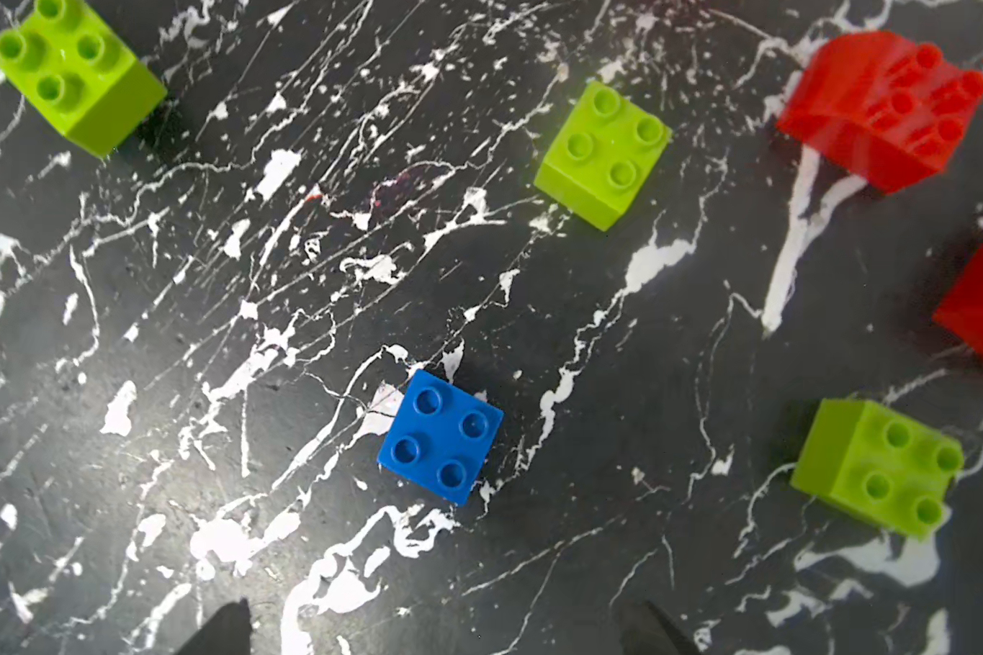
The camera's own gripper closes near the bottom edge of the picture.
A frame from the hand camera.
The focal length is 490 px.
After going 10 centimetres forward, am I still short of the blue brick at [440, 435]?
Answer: No
